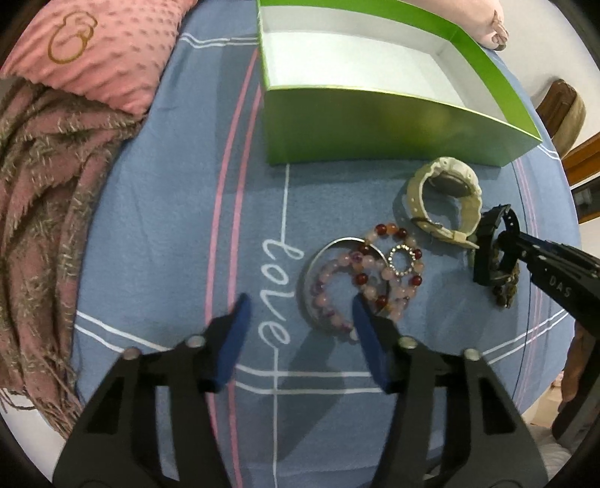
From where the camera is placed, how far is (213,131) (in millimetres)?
156

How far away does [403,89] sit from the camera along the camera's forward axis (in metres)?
0.187

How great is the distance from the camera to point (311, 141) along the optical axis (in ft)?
0.431

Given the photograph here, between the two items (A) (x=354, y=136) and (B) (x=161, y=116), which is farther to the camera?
(B) (x=161, y=116)

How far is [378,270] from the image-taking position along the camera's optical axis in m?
0.147

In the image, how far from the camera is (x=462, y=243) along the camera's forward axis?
0.143m

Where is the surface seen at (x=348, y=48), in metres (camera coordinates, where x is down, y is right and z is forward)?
(-0.219, 0.056, 0.192)

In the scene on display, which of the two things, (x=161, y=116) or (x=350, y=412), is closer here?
(x=350, y=412)

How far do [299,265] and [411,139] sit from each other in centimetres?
11.6

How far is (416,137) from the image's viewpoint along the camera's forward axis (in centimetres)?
13.4

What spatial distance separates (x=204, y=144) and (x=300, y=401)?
7.69 inches

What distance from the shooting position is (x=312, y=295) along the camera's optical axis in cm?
14.1

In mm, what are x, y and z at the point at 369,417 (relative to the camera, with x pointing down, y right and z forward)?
(131, 51, 126)

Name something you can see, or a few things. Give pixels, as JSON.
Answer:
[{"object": "fringed shawl", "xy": [42, 188]}, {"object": "small stone-set ring", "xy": [402, 260]}, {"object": "pink dotted pillow", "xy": [113, 52]}, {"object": "silver bangle", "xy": [311, 269]}]

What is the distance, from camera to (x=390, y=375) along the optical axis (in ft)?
0.205

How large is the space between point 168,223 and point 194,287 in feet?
0.157

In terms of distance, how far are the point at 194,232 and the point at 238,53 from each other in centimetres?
19.5
